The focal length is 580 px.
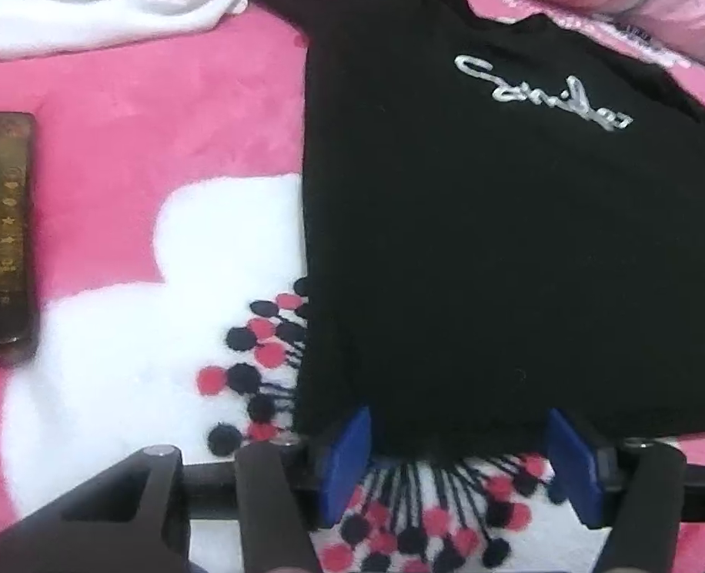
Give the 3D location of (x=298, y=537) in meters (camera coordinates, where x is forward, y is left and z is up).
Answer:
(0.074, 0.009, -0.034)

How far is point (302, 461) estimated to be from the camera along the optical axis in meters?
0.11

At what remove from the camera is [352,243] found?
0.23m

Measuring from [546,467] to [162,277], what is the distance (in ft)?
0.49

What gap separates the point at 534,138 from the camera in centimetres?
37.4

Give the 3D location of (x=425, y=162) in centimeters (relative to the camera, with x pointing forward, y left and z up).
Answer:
(30.3, -3.8, 6.7)

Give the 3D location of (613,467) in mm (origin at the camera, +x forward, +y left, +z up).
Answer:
(96, -48, -35)

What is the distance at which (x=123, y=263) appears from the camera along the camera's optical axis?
0.20 meters

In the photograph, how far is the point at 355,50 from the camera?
16.13 inches

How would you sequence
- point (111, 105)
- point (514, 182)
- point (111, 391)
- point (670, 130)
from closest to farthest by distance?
point (111, 391), point (111, 105), point (514, 182), point (670, 130)

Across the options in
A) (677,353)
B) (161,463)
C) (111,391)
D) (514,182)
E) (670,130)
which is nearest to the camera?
(161,463)

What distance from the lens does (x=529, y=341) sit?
21.7 centimetres

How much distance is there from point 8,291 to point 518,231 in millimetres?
226

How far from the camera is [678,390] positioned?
0.695ft

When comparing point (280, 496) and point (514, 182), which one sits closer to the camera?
point (280, 496)

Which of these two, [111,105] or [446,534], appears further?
[111,105]

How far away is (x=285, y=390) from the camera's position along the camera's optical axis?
178 millimetres

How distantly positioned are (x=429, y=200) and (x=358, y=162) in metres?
0.04

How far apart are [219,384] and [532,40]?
55.1cm

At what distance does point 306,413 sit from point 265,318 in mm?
41

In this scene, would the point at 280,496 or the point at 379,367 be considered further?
the point at 379,367

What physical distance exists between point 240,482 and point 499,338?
5.70 inches

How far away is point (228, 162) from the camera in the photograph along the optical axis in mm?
260
